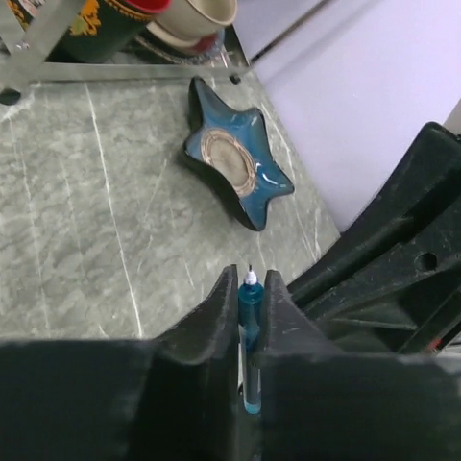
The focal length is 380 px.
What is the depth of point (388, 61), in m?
0.657
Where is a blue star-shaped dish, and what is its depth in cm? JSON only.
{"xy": [227, 146], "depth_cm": 54.4}
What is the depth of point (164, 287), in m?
0.388
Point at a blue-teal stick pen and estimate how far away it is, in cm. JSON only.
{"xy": [250, 292], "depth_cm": 11.5}
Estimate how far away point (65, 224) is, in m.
0.328
